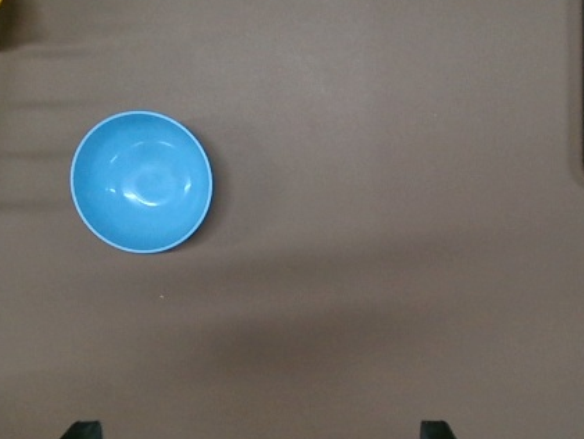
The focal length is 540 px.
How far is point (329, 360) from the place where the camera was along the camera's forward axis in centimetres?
58.4

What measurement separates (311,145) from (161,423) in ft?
1.137

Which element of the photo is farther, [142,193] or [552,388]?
[552,388]

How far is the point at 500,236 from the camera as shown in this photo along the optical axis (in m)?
0.568

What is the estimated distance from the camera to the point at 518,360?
23.02 inches

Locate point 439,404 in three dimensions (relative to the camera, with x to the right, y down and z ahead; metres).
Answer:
(0.164, 0.206, 0.590)

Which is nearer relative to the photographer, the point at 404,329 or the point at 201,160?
the point at 201,160

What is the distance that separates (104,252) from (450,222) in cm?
36.7

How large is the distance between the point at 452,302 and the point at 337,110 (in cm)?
23.9

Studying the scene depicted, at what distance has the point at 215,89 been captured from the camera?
0.550 m

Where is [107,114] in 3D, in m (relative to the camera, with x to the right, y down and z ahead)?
(-0.189, -0.107, 0.552)

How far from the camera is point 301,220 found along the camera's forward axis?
566 mm

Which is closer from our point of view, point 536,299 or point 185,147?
point 185,147

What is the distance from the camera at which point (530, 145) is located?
55.7 cm

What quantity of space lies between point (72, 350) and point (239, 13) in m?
0.398

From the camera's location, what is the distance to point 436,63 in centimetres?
54.7

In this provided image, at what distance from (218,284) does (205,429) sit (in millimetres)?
168

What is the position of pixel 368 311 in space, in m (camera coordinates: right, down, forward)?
(0.082, 0.100, 0.577)

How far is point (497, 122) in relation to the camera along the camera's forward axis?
55.4 centimetres

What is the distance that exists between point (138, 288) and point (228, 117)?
0.205 m

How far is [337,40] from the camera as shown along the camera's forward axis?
544 mm
